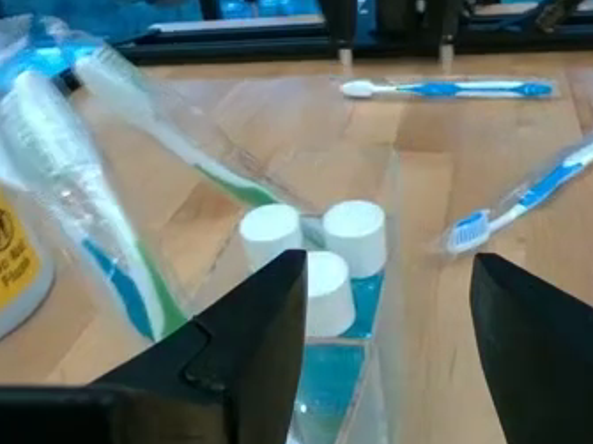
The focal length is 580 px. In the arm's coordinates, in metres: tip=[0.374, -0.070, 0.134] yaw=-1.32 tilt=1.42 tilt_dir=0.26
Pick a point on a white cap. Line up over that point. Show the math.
White cap: at (351, 222)
Spot straight below the gripper: below the image
Error right in the image ≈ -0.009 m
Error up in the image ≈ 0.087 m
Image right, in the arm's axes = (cos(yaw), sin(yaw)) = (cos(-1.32), sin(-1.32)) = (0.248, -0.969)
Image up, in the arm's axes = (-sin(yaw), cos(yaw)) = (0.969, 0.248)
Move = error right × image right + error up × image up = -0.009 × (0.248, -0.969) + 0.087 × (0.969, 0.248) = (0.082, 0.030) m
Goal = tip + move = (0.374, -0.070) + (0.082, 0.030) = (0.456, -0.040) m
Distance to move = √(0.082² + 0.030²) = 0.087 m
Lined up to begin with (within 0.02 m)? 0.087 ≥ 0.02, so no
